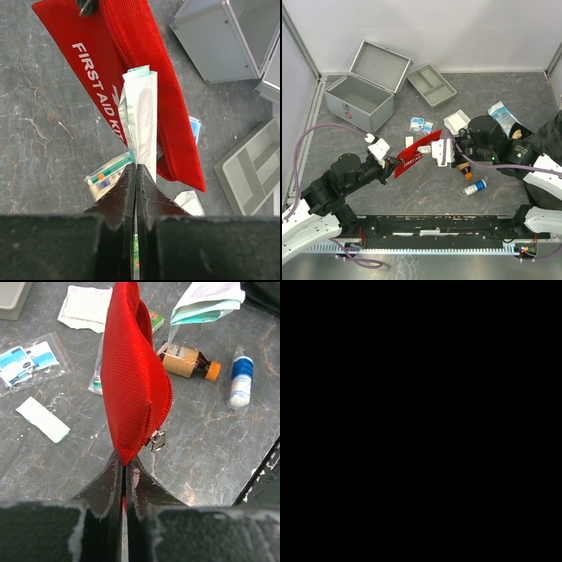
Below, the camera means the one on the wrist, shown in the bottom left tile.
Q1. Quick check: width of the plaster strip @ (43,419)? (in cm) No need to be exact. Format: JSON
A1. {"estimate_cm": 3}

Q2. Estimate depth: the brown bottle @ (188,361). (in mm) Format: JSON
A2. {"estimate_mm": 386}

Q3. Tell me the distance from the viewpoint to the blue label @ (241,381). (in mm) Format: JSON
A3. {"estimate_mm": 389}

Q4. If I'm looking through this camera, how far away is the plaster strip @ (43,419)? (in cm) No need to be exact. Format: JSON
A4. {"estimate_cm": 38}

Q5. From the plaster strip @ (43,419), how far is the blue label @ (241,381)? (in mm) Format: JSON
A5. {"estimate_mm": 310}

